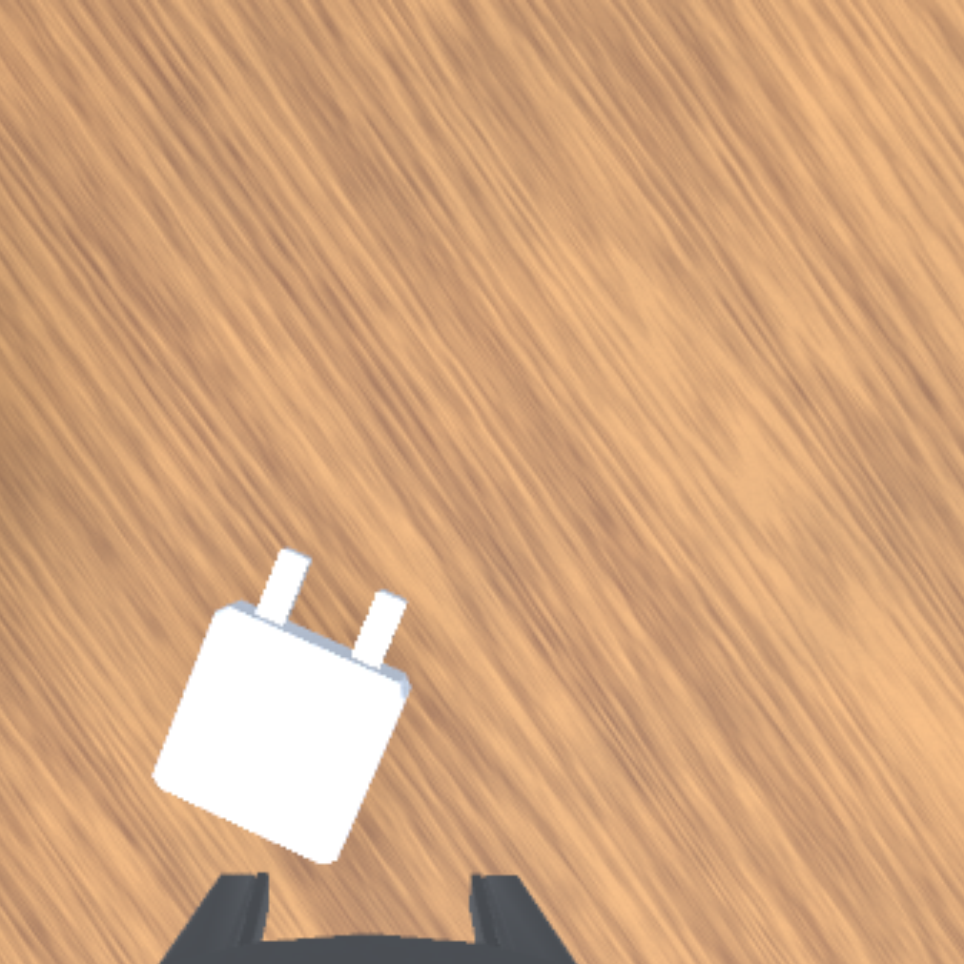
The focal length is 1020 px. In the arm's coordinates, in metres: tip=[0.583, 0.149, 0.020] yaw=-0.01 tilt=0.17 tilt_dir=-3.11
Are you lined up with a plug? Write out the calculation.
Plug: pixel (284, 719)
Going straight down, the gripper lands at: (444, 694)
Offset right in the image ~ -0.032 m
Offset up in the image ~ -0.003 m
Image right, in the arm's axes = (cos(yaw), sin(yaw)) = (cos(-0.01), sin(-0.01)) = (1.000, -0.010)
Image up, in the arm's axes = (-sin(yaw), cos(yaw)) = (0.010, 1.000)
Move = offset right * image right + offset up * image up = -0.032 * (1.000, -0.010) + (-0.003) * (0.010, 1.000) = (-0.032, -0.003) m
Goal = tip + move = (0.583, 0.149) + (-0.032, -0.003) = (0.551, 0.146) m
Distance to move = sqrt((-0.032)**2 + (-0.003)**2) = 0.032 m
Lined up (within 0.02 m)? 0.032 >= 0.02, so no
